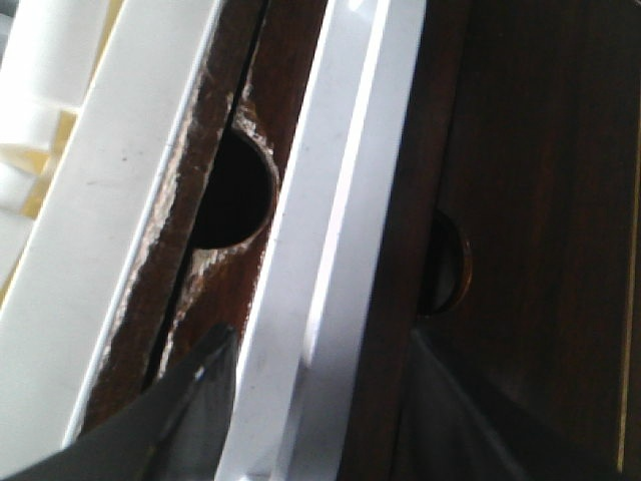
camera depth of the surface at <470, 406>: 8.1 centimetres
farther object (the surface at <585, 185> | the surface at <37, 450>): the surface at <585, 185>
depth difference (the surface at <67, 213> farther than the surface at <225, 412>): 3.6 centimetres
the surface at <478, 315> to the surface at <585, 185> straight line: 7.9 centimetres
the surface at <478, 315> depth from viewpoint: 18.1 centimetres
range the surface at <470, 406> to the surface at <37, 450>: 11.1 centimetres
